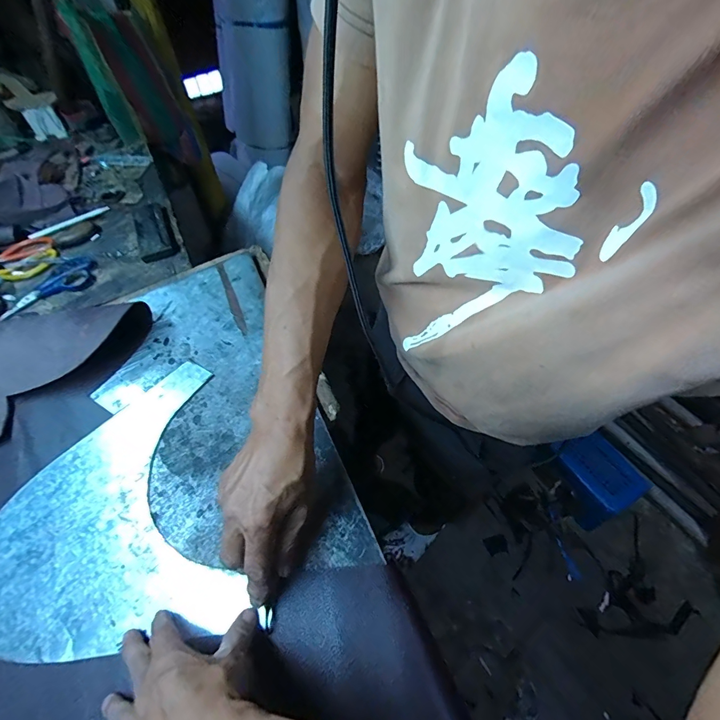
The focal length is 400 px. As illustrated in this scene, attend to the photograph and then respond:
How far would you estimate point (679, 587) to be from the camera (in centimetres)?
109.7

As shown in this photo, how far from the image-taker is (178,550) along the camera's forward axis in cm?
39.0

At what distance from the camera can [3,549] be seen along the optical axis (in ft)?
1.313

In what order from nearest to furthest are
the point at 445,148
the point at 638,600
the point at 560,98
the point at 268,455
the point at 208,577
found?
the point at 560,98 → the point at 445,148 → the point at 268,455 → the point at 208,577 → the point at 638,600

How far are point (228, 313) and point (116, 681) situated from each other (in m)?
0.391

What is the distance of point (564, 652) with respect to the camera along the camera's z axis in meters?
1.034

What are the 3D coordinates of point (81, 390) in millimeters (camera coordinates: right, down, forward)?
(-342, 38, 492)

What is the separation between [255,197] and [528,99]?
114.6 centimetres

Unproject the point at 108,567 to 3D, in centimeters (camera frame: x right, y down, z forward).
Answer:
(-24.2, 19.9, 38.4)

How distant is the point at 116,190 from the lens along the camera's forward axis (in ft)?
2.690

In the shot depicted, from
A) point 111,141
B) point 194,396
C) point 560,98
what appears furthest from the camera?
point 111,141

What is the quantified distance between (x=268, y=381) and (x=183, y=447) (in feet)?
0.572

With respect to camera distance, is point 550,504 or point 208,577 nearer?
point 208,577

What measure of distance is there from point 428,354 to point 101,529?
370mm

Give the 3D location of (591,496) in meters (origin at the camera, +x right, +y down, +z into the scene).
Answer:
(0.711, 0.418, 1.228)

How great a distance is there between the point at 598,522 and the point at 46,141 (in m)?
1.774

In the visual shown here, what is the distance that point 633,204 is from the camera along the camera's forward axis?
0.173m

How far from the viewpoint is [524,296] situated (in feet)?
0.843

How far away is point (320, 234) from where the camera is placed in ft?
1.129

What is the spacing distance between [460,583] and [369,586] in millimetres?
906

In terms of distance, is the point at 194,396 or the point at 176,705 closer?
the point at 176,705

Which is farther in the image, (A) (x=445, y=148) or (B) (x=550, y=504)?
(B) (x=550, y=504)

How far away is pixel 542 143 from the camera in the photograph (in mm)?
178
